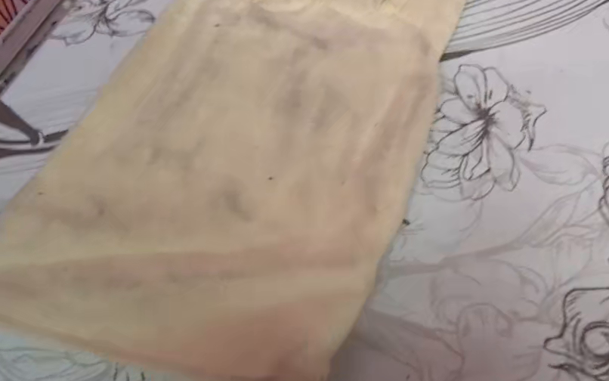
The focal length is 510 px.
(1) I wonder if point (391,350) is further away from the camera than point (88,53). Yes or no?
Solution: No.
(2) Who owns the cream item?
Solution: I can't tell who owns it from the photo.
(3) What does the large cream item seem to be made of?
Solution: Thin, soft fabric
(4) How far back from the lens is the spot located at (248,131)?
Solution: About 8.3 inches.
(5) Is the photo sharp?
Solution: No, the photo is somewhat soft and blurry.
